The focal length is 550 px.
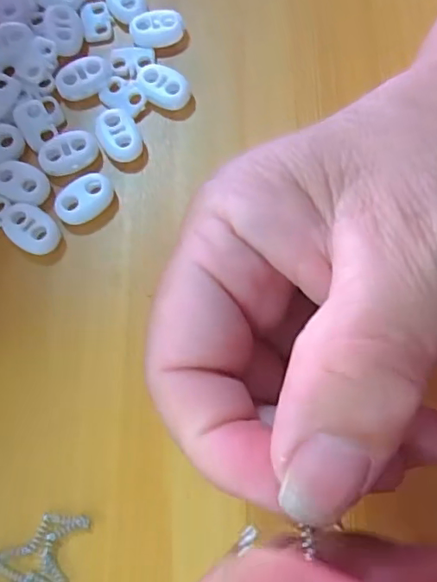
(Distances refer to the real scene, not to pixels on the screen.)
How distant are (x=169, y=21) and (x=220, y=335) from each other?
0.519 feet

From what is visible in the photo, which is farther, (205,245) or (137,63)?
(137,63)

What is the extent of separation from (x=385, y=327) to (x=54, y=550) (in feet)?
0.438

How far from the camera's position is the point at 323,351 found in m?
0.093

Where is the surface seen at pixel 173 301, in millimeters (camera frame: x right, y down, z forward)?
(-9, 2, 111)

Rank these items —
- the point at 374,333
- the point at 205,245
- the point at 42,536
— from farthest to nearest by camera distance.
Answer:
the point at 42,536 → the point at 205,245 → the point at 374,333

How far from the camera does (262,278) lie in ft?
0.375

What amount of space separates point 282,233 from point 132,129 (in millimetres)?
114

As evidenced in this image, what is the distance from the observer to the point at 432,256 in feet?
0.320

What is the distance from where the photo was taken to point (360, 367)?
8.9 centimetres

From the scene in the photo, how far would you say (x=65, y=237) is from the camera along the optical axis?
19.8 centimetres

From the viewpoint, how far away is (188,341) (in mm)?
109

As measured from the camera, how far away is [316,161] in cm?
11.3

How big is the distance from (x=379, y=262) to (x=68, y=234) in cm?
13.2

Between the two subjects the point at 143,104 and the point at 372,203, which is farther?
the point at 143,104

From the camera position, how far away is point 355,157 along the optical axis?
4.37 inches

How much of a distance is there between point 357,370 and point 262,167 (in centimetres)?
4.9

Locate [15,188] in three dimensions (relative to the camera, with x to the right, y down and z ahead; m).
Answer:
(-0.075, -0.038, 0.199)

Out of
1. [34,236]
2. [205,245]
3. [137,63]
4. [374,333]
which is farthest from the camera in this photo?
[137,63]

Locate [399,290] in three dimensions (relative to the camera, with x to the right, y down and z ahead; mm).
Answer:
(31, 0, 94)

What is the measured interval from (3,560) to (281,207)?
13.9cm

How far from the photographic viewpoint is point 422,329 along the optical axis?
9.2cm

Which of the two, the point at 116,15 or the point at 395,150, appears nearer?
the point at 395,150
